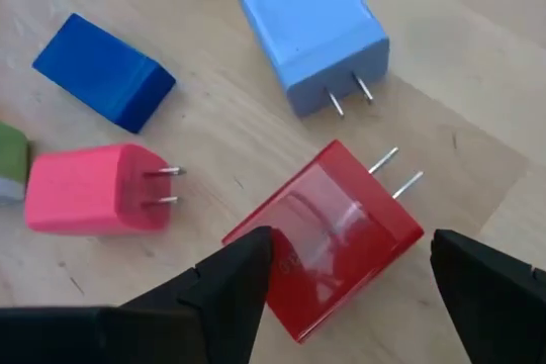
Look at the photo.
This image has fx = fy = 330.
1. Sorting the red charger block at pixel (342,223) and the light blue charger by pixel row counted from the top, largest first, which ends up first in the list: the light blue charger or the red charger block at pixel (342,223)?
The red charger block
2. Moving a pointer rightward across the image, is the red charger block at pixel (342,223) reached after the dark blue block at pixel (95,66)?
Yes
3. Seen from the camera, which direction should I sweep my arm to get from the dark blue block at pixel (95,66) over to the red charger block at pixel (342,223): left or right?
Right
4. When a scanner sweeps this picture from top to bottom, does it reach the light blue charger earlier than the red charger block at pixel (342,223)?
Yes
